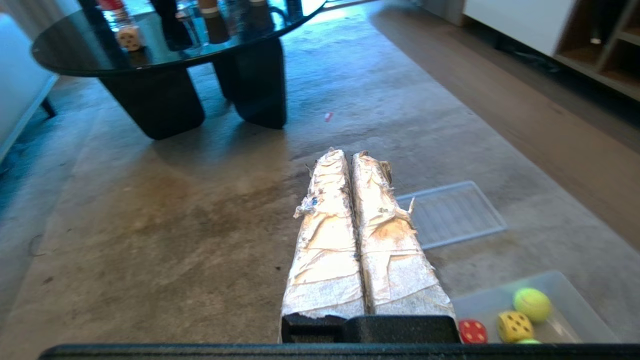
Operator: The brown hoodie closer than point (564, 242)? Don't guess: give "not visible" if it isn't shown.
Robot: not visible
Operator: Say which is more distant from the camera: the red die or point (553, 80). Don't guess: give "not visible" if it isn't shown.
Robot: Point (553, 80).
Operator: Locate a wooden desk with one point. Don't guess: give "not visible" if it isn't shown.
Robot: not visible
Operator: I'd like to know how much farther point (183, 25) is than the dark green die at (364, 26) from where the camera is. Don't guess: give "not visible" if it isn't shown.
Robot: not visible
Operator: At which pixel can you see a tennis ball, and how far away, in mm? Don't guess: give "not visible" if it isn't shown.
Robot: (532, 303), 648 millimetres
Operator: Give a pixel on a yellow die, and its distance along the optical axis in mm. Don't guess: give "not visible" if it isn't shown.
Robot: (514, 326), 630 millimetres
